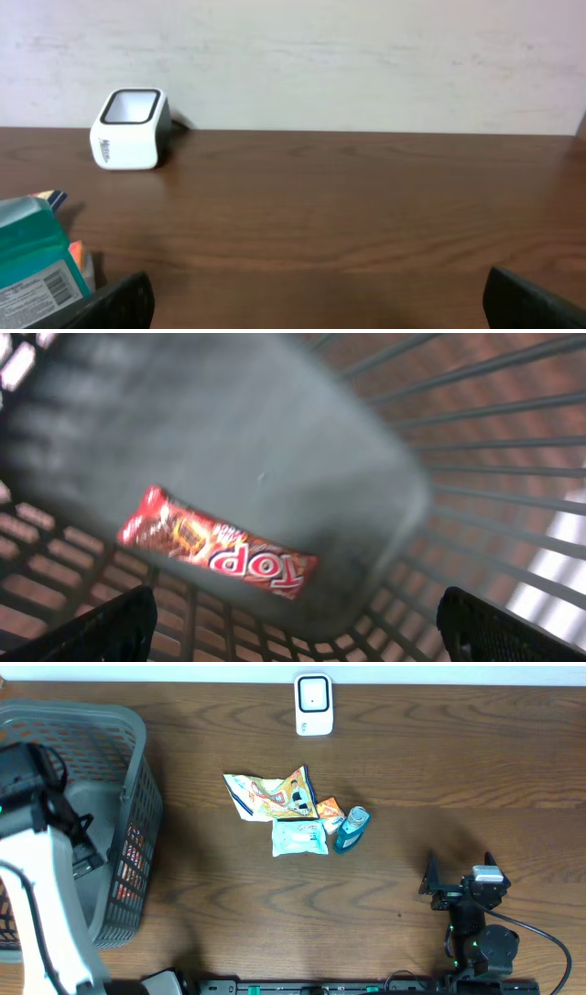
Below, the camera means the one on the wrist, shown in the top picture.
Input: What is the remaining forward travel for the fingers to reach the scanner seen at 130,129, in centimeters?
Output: 34.8 cm
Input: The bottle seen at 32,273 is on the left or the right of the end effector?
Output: left
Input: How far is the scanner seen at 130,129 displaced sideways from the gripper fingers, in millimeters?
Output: 243 mm left
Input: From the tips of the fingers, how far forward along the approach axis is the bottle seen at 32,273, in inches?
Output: 3.1 in
